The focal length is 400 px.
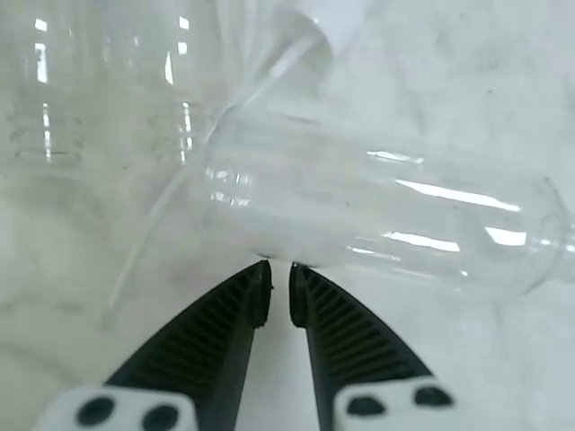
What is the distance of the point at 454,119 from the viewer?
0.140 meters

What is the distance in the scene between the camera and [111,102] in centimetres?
14.2

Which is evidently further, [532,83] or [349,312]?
[532,83]

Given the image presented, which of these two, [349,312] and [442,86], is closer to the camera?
[349,312]

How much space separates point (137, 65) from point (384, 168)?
3.67 inches

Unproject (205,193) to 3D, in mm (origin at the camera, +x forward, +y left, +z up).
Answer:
(138, 31, 8)

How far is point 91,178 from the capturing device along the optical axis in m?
0.140

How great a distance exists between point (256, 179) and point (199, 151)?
22mm

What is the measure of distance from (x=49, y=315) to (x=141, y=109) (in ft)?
0.248

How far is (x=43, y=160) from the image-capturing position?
0.140 m

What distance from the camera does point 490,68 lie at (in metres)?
0.142

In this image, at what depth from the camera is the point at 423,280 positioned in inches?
5.34

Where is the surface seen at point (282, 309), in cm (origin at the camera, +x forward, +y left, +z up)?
(13.7, 0.4, -3.2)

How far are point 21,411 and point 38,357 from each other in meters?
0.019

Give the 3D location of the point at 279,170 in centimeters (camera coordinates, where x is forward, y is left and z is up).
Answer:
(13.7, 0.5, 1.6)

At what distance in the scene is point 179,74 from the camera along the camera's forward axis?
142mm

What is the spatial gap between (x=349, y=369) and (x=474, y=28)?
12.6 centimetres

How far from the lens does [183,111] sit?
0.463 ft

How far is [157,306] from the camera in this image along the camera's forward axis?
13.5 cm
